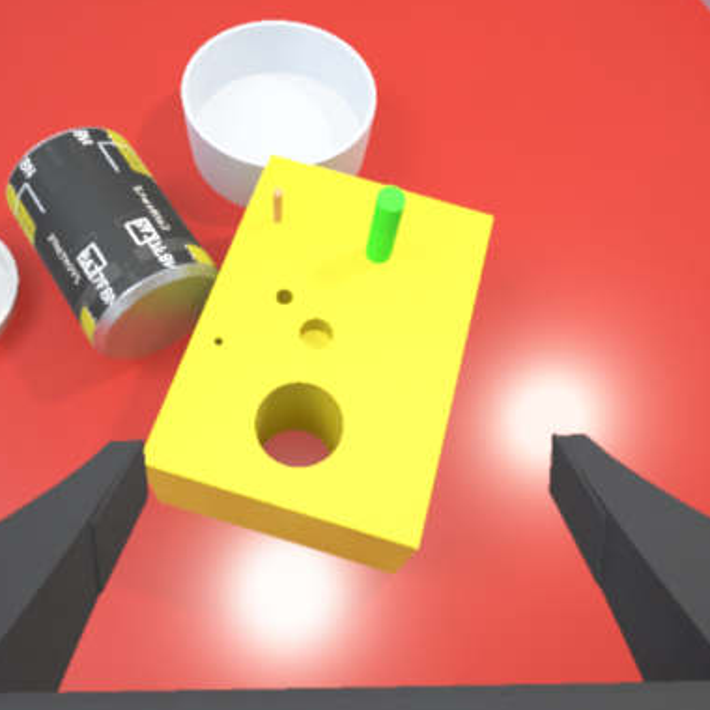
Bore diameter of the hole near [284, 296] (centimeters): 0.9 centimeters
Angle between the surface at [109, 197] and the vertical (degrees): 82 degrees
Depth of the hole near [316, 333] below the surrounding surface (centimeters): 1.4 centimeters
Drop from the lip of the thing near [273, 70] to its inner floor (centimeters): 4.2 centimeters
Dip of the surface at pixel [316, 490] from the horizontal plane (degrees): 0 degrees
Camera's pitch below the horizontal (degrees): 66 degrees
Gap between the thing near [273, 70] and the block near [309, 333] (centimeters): 0.7 centimeters
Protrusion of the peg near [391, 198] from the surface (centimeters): 4.7 centimeters
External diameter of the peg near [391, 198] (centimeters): 1.4 centimeters
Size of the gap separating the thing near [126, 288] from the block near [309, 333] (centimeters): 0.5 centimeters
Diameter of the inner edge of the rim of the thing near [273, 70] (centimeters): 11.2 centimeters
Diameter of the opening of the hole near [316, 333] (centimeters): 1.7 centimeters
